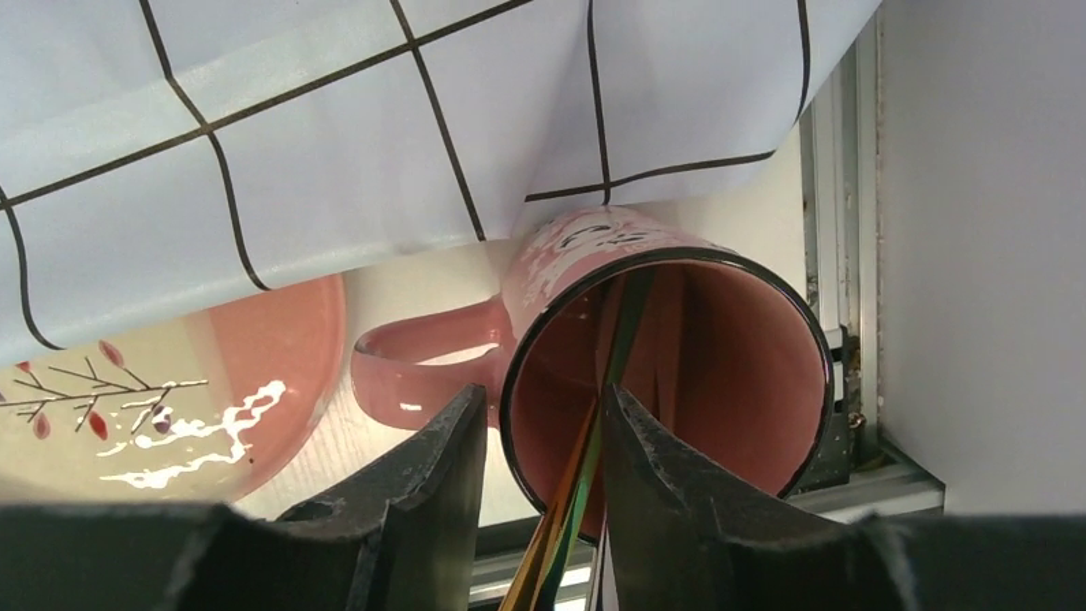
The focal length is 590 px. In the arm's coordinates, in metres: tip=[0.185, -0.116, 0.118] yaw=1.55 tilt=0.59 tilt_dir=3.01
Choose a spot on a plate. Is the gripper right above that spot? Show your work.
Plate: pixel (160, 413)
Where the gripper would land: (529, 305)
Offset right in the picture ≈ -0.157 m
Offset up in the picture ≈ -0.049 m
Picture right, in the arm's axes = (cos(yaw), sin(yaw)) = (cos(1.55), sin(1.55)) = (0.021, 1.000)
Picture up, in the arm's axes = (-sin(yaw), cos(yaw)) = (-1.000, 0.021)
Move = offset right * picture right + offset up * picture up = -0.157 * (0.021, 1.000) + (-0.049) * (-1.000, 0.021) = (0.046, -0.158) m
Goal = tip + move = (0.185, -0.116) + (0.046, -0.158) = (0.231, -0.274) m
Length of the move = sqrt(0.046^2 + (-0.158)^2) = 0.165 m
Lined up (within 0.02 m)? 0.165 >= 0.02, so no
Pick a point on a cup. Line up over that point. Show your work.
Cup: pixel (731, 375)
Where the gripper would land: (529, 305)
Offset right in the picture ≈ 0.058 m
Offset up in the picture ≈ -0.006 m
Picture right, in the arm's axes = (cos(yaw), sin(yaw)) = (cos(1.55), sin(1.55)) = (0.021, 1.000)
Picture up, in the arm's axes = (-sin(yaw), cos(yaw)) = (-1.000, 0.021)
Move = offset right * picture right + offset up * picture up = 0.058 * (0.021, 1.000) + (-0.006) * (-1.000, 0.021) = (0.007, 0.058) m
Goal = tip + move = (0.185, -0.116) + (0.007, 0.058) = (0.192, -0.058) m
Length of the move = sqrt(0.007^2 + 0.058^2) = 0.058 m
Lined up already (within 0.02 m)? 0.058 >= 0.02, so no
